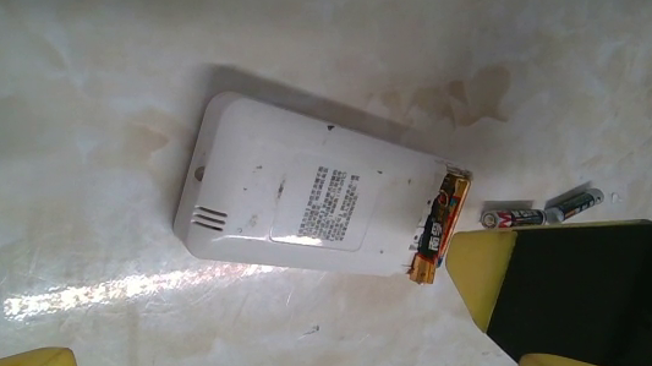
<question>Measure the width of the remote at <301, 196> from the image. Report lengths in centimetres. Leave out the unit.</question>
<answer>5.0</answer>
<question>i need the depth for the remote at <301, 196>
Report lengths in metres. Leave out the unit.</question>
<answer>0.161</answer>
